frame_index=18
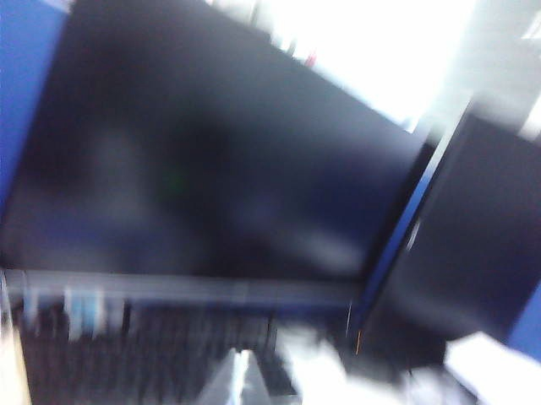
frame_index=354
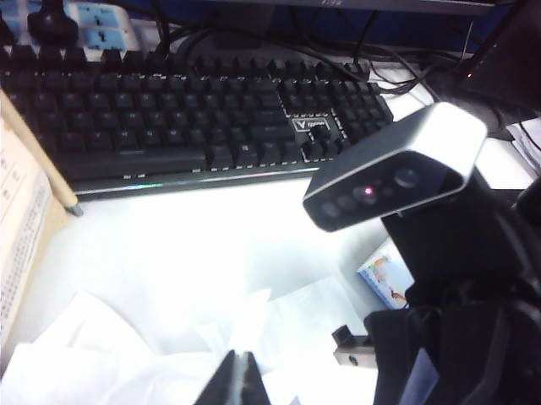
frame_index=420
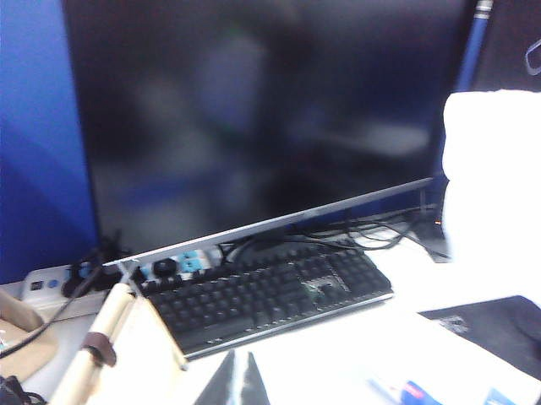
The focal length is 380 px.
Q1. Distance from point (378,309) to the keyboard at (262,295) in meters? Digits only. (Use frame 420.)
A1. 0.197

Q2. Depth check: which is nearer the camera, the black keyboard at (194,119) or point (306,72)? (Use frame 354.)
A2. black keyboard at (194,119)

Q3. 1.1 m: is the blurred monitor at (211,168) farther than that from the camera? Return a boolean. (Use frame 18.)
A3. False

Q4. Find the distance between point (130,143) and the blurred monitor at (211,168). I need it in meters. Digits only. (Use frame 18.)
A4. 0.098

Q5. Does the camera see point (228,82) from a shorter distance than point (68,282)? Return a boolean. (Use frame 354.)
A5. False

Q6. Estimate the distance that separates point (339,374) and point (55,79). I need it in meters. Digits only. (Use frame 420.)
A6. 0.541

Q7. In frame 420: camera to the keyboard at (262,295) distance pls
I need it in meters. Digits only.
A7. 0.577

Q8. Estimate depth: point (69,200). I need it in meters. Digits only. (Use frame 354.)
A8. 0.276

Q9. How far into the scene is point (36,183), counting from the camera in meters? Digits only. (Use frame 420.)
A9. 0.560

